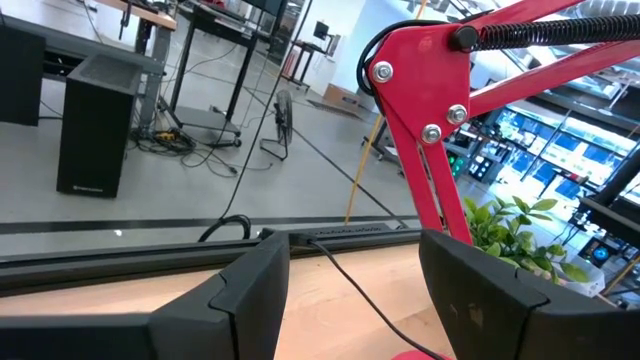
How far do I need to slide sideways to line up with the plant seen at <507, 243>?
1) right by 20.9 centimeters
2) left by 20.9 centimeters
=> 1
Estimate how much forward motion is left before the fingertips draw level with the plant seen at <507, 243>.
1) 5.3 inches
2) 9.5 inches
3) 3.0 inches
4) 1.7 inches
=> 2
